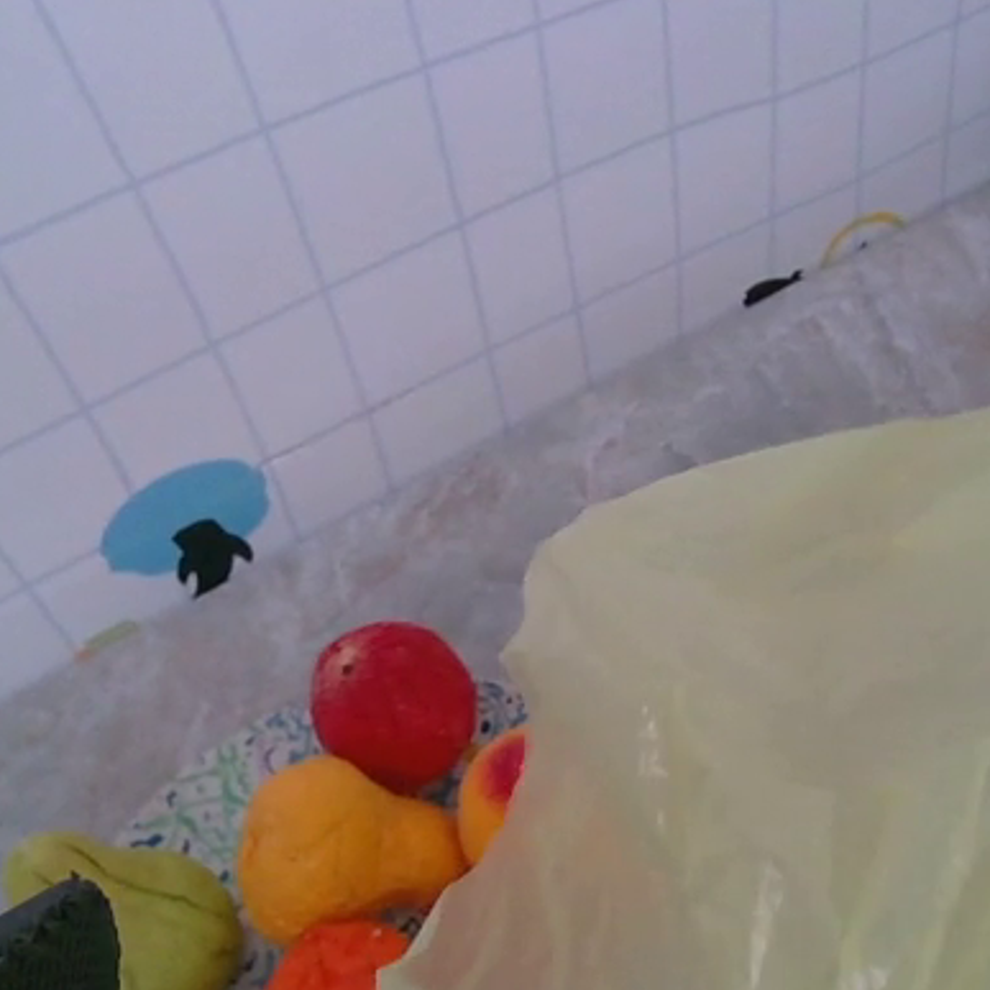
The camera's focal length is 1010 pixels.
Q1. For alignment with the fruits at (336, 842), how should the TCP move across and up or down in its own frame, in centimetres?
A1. left: 9 cm / down: 16 cm

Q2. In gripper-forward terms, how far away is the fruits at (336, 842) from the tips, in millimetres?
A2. 192 mm

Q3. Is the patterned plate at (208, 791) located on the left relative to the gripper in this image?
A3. yes

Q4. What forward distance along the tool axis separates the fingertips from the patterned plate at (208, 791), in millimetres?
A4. 271 mm

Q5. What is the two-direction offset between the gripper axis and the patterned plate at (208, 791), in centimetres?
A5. left: 16 cm / down: 20 cm

